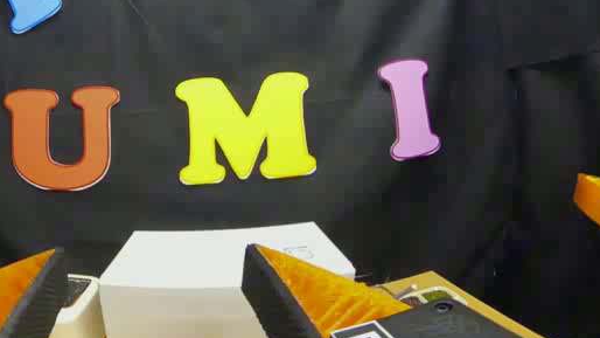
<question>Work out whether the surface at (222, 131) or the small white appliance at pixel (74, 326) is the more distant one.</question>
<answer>The surface at (222, 131).</answer>
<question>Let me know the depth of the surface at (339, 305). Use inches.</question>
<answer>~4.7 inches.</answer>
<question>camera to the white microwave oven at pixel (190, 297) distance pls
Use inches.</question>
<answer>~20.3 inches.</answer>
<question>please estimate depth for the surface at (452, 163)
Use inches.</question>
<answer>~40.4 inches.</answer>
